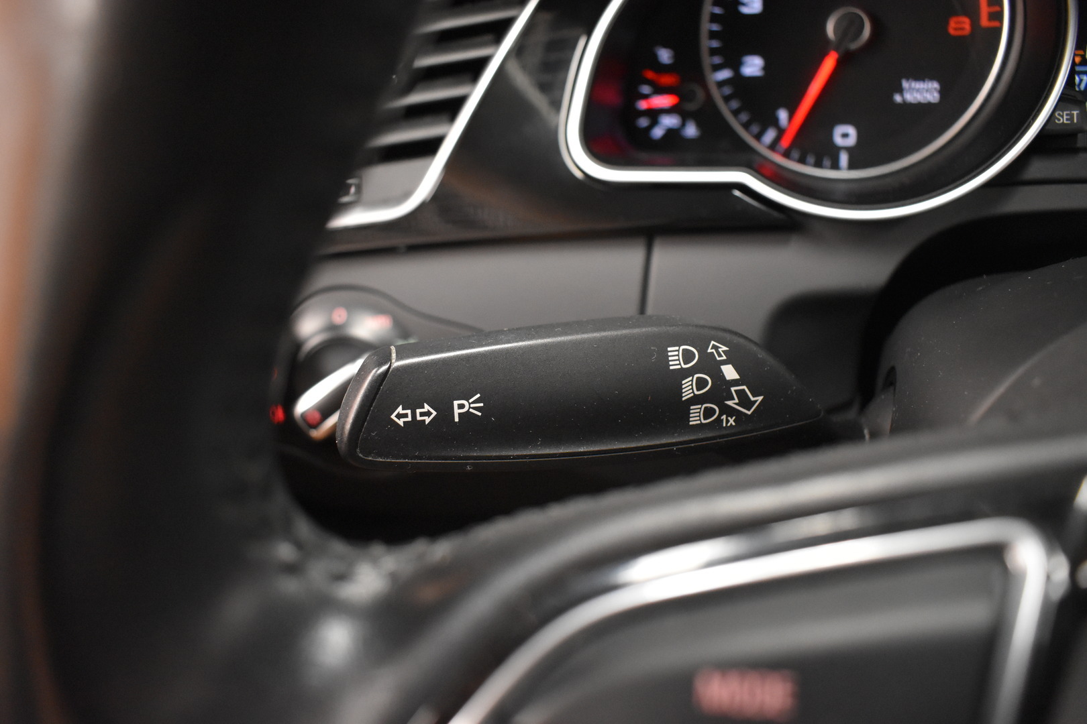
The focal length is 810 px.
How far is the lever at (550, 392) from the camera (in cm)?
19.5
